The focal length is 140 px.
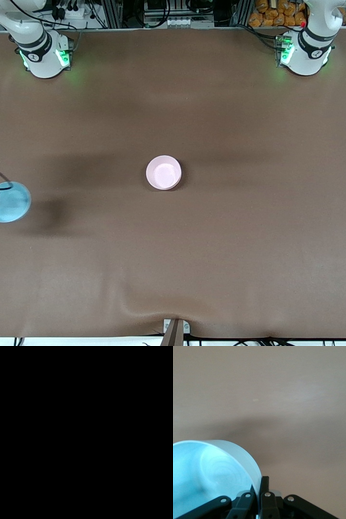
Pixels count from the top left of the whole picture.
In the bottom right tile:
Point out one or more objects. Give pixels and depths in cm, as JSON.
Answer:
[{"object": "blue bowl", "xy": [201, 475], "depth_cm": 18.0}]

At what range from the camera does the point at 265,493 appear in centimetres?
11.8

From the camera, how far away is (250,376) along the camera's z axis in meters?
0.33

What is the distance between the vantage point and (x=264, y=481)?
145 millimetres

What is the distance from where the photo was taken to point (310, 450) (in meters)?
0.33

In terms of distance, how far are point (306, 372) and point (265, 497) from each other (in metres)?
0.29

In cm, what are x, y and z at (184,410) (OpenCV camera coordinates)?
(-18.4, -5.5, 35.6)

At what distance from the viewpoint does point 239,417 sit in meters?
0.34

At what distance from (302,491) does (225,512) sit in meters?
0.29

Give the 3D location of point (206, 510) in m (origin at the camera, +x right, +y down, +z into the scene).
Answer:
(-0.037, 0.055, 0.100)

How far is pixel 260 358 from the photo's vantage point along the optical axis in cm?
31.6

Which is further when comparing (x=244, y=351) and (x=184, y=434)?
(x=184, y=434)

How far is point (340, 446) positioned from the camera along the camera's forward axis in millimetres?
323

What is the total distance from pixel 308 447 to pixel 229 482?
0.725ft

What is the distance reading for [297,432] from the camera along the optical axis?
0.33 metres

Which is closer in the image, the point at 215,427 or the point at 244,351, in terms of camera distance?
the point at 244,351

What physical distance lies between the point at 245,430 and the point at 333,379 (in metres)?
0.24

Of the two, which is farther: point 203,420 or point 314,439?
point 203,420
